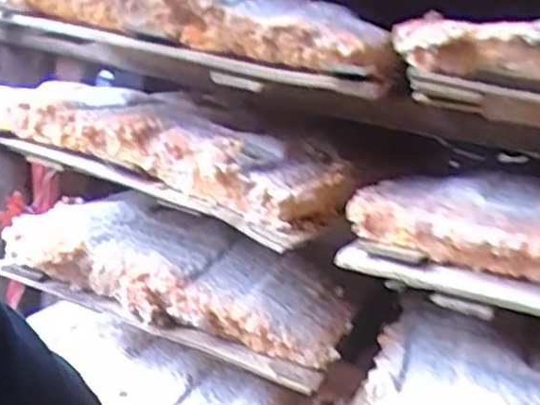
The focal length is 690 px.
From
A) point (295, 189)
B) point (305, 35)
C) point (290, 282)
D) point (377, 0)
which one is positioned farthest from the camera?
point (290, 282)

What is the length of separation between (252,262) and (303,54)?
0.169m

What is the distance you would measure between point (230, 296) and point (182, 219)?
10.0 centimetres

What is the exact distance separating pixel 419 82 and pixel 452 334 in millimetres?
193

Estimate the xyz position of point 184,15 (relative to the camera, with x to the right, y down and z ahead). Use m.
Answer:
(-0.042, -0.091, 0.337)

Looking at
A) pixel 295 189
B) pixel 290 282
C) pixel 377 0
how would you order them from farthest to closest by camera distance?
1. pixel 290 282
2. pixel 377 0
3. pixel 295 189

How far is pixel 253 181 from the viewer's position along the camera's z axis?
1.138ft

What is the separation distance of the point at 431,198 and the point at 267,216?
3.38 inches

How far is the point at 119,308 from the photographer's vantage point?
415 millimetres

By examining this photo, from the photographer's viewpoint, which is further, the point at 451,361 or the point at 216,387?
the point at 216,387

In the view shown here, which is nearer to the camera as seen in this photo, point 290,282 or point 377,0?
point 377,0

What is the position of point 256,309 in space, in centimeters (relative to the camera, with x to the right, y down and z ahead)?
(-0.8, 6.2, 40.0)

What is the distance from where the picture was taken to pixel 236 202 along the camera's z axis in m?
0.352

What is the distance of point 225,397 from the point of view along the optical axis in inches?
17.35

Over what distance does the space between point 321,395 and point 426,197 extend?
17.7 cm

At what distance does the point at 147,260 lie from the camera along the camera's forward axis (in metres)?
0.417

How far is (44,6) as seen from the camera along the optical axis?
14.21 inches

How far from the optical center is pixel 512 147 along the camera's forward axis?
1.210ft

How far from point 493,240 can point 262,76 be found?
0.132 metres

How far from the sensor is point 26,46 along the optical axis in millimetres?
496

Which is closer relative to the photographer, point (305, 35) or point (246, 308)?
point (305, 35)

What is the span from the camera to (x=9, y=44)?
50.1cm

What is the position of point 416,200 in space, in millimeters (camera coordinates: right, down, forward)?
(76, -1, 358)
